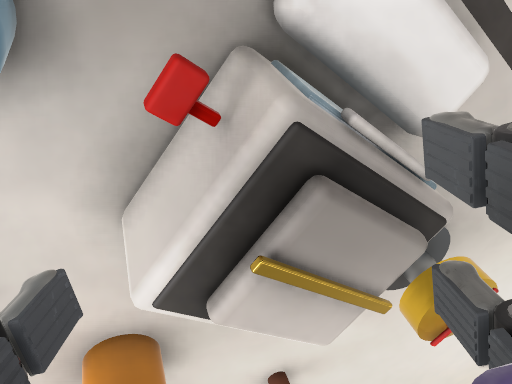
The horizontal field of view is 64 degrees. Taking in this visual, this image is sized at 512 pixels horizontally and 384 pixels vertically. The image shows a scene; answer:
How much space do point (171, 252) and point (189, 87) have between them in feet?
0.299

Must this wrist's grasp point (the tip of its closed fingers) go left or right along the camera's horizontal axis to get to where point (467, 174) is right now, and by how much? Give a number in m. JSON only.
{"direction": "right", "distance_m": 0.059}

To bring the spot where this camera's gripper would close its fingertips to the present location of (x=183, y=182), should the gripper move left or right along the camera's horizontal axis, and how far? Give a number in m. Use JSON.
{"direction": "left", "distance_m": 0.040}

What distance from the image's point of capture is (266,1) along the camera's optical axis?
25.6cm

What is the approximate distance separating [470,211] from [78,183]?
16.16 inches

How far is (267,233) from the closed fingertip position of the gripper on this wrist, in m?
0.078

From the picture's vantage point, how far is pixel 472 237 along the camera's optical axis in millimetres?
496

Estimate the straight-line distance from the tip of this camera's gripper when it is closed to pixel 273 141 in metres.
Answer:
0.076

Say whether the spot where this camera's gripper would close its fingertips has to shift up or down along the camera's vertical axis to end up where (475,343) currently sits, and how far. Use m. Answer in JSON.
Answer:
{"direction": "down", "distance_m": 0.023}

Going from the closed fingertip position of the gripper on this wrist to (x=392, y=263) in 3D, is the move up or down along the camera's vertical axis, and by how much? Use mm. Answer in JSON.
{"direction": "down", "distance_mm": 22}

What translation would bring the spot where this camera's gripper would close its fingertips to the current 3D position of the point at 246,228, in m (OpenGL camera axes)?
(-0.002, 0.003, -0.082)

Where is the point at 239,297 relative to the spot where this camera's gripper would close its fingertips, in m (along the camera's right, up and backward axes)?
(-0.006, -0.036, -0.084)

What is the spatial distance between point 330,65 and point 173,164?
0.122 meters

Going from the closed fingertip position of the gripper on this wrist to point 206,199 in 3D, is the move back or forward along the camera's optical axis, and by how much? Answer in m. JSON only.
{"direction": "forward", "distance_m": 0.072}

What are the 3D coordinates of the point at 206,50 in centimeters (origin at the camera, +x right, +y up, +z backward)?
(-3.2, 9.1, -26.1)

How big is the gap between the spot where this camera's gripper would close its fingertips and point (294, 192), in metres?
0.084

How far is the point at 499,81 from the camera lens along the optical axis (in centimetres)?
36.1

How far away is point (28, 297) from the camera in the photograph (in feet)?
0.418

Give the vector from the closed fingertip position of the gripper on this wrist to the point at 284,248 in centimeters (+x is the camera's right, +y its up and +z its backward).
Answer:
(1.8, -0.7, -7.2)

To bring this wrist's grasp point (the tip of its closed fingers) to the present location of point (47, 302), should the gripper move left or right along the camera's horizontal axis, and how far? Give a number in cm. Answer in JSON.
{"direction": "left", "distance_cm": 6.4}
